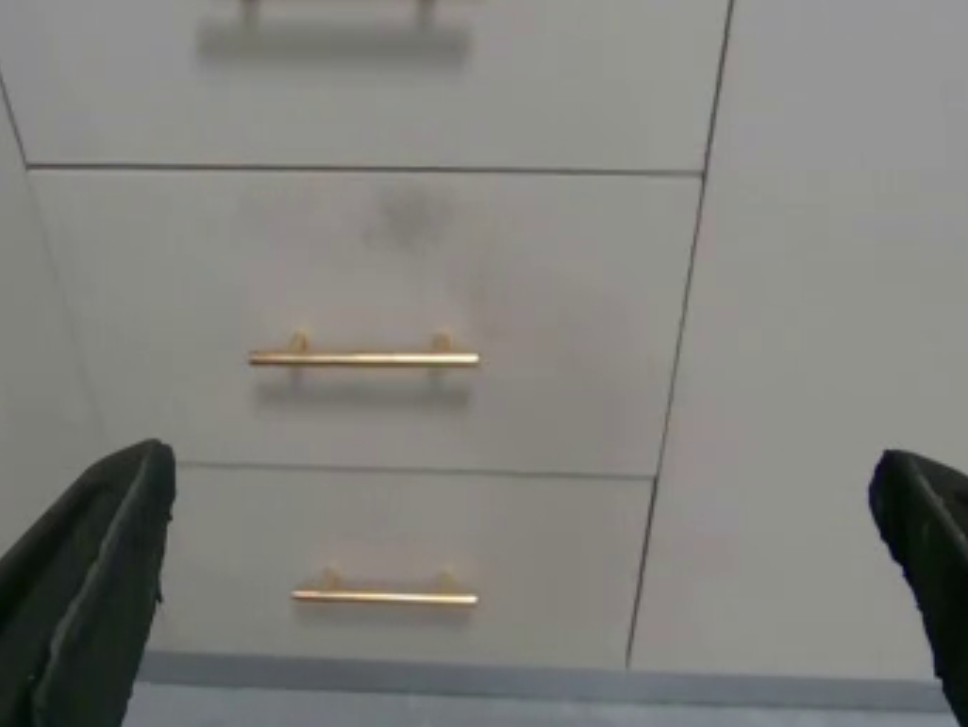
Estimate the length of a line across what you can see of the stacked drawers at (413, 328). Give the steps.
Actual size ≈ 40.9 cm
Opposite edges: (77, 328), (675, 328)
Size in the image = 675 - 77 = 598 px
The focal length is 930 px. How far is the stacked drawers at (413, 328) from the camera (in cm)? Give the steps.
Depth = focal length * actual size / size in the image = 930 * 40.9 / 598 = 63.6 cm
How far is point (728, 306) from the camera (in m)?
0.608
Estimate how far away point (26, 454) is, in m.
0.723
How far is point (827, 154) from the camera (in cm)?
53.9
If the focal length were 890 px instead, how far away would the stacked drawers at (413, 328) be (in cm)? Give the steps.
Depth = focal length * actual size / size in the image = 890 * 40.9 / 598 = 60.9 cm
